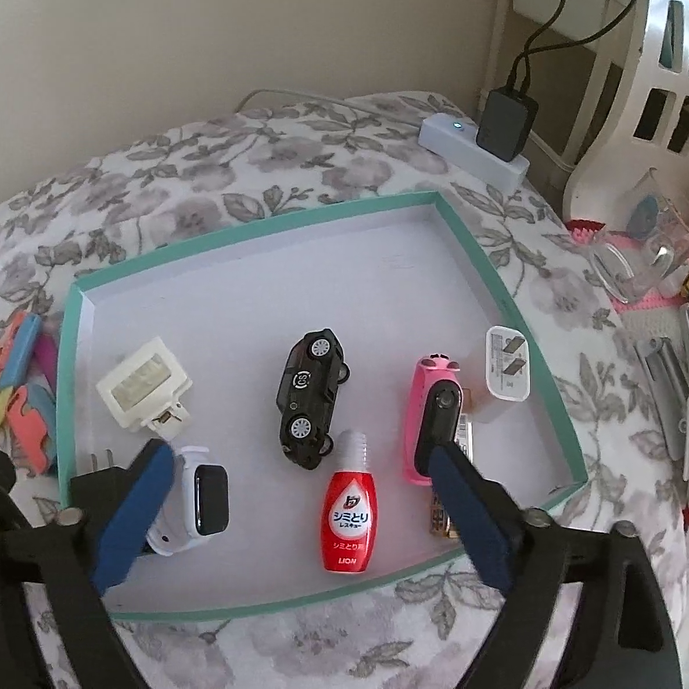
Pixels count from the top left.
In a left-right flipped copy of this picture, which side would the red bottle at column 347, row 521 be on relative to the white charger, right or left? right
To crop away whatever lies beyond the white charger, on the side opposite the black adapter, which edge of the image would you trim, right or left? right
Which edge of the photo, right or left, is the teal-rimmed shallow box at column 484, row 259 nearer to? right
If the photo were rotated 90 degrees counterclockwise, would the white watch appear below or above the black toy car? below
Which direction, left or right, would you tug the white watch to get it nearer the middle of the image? right
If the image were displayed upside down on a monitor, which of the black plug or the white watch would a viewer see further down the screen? the black plug
